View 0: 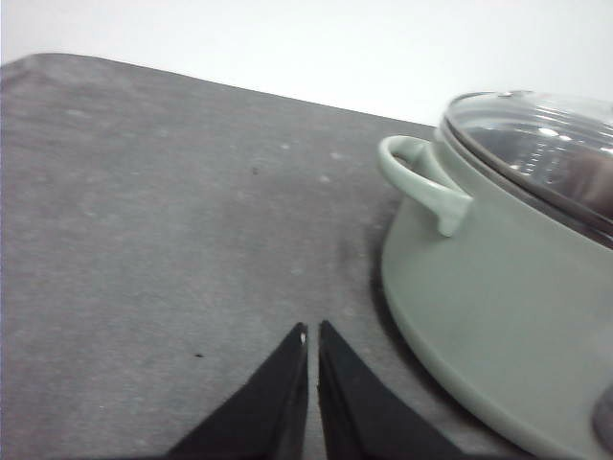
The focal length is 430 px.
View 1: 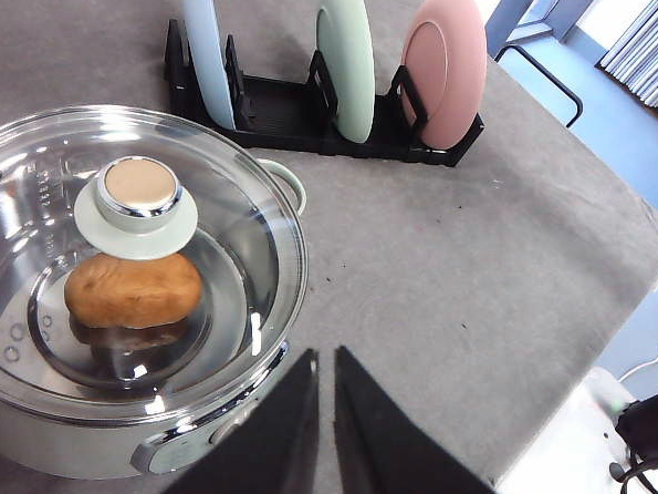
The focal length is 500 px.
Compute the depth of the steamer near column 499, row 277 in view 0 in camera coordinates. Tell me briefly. About 0.21 m from the camera.
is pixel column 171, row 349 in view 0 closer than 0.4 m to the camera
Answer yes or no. yes
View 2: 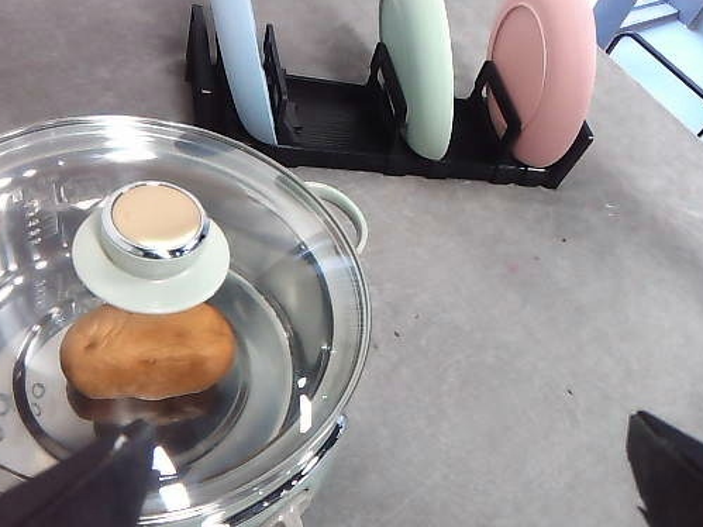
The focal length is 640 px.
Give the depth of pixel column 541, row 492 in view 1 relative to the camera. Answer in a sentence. The depth is 0.49 m.
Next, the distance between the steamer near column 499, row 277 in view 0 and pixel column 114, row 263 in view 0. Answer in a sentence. It comes to 0.25 m.
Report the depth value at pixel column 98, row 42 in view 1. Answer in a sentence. I'd estimate 0.64 m.
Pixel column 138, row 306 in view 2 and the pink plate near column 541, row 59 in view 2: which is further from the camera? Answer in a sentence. It would be the pink plate near column 541, row 59 in view 2.
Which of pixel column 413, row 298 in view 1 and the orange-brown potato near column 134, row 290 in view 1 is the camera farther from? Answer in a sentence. Pixel column 413, row 298 in view 1 sits farther back.
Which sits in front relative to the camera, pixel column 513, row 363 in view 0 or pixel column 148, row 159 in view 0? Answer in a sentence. Pixel column 513, row 363 in view 0 is closest.
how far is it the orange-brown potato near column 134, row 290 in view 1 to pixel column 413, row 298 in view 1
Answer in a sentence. I'd say 0.32 m.
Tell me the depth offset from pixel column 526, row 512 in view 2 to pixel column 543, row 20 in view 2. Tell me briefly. Around 0.12 m, I think.
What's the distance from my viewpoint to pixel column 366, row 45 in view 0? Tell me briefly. Somewhere near 0.67 m.
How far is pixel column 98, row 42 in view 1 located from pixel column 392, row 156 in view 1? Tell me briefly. About 0.41 m, straight-line.
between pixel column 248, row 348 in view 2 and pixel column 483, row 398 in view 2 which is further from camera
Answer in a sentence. That's pixel column 483, row 398 in view 2.
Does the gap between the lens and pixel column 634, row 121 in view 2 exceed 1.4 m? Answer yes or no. no
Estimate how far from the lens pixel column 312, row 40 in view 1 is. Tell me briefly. Somewhere near 0.81 m.
